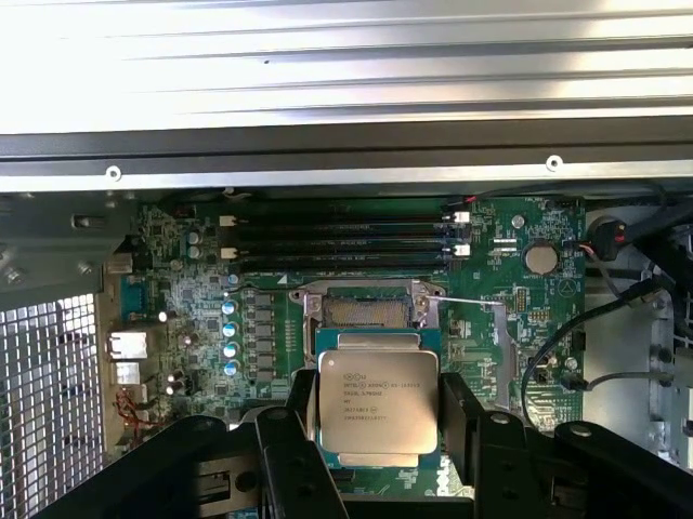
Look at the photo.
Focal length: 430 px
Operator: Report the depth value at the point at (138, 373). [centimeters] Format: JSON
Robot: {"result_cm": 26.8}
Operator: Report the depth value at the point at (149, 295). [centimeters] Format: JSON
Robot: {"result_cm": 29.3}
Operator: Report the depth value at the point at (221, 444). [centimeters] Format: JSON
Robot: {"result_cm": 9.9}
Operator: Report the depth value at the point at (564, 96). [centimeters] Format: JSON
Robot: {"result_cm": 29.1}
